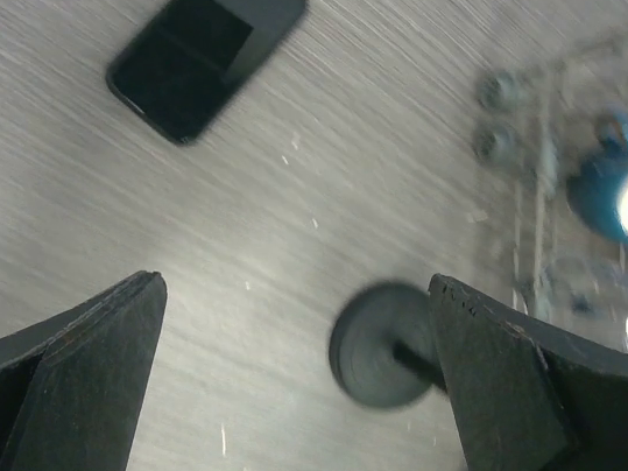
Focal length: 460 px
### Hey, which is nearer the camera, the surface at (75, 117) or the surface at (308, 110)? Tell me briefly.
Looks like the surface at (75, 117).

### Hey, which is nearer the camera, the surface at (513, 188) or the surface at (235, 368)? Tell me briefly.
Looks like the surface at (235, 368).

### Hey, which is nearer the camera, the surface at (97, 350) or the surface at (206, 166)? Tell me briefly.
Looks like the surface at (97, 350).

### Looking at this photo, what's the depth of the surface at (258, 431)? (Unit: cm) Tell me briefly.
37.1 centimetres.

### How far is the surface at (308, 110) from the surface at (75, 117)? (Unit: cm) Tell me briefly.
About 16.8 centimetres, straight-line.

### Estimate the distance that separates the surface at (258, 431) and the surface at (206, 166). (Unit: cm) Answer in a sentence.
It comes to 21.6 centimetres.

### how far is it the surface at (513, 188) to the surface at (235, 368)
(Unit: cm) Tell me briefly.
Straight line: 29.9 centimetres.

